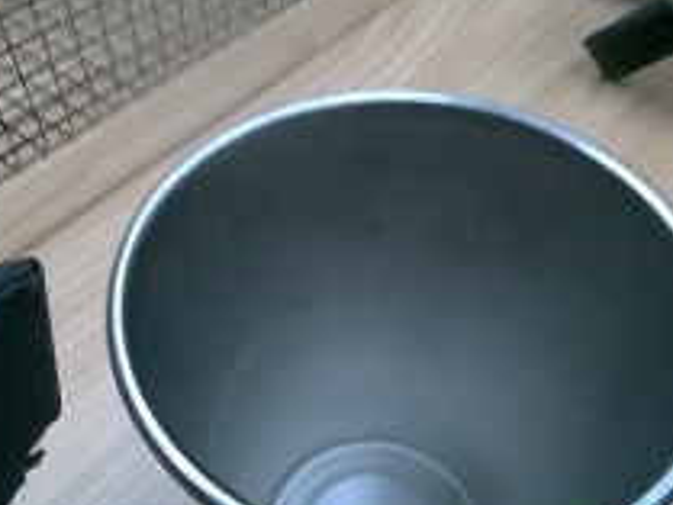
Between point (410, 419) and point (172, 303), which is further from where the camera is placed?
point (410, 419)

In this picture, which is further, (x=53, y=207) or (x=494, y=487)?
(x=53, y=207)

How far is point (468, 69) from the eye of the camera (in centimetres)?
32.9

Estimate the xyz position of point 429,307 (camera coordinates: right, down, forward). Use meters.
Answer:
(0.021, 0.012, 0.159)

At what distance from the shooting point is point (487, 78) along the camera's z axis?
0.324m

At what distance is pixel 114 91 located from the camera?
31.4 cm

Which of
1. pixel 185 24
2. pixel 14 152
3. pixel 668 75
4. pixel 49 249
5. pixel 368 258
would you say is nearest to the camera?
pixel 368 258

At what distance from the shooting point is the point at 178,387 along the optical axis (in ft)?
0.393

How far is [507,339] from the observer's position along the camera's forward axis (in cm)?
15.0

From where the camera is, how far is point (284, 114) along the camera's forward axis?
122 millimetres

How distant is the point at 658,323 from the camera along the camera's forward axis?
0.357 ft

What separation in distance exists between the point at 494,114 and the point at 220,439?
0.280 feet

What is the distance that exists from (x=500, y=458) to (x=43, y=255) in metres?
0.173

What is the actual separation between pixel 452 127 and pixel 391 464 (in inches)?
3.95

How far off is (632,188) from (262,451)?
0.105 metres

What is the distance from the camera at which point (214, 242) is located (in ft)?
0.413

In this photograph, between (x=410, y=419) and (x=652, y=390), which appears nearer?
(x=652, y=390)

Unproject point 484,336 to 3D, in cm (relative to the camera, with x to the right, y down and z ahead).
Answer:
(3.3, 1.8, 15.5)

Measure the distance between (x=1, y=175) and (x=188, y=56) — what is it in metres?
0.106

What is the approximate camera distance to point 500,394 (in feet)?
0.520

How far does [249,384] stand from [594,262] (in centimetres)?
7.7

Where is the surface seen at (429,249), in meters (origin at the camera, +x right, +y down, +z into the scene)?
(0.020, -0.001, 0.150)

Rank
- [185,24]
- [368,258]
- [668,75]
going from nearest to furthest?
1. [368,258]
2. [668,75]
3. [185,24]
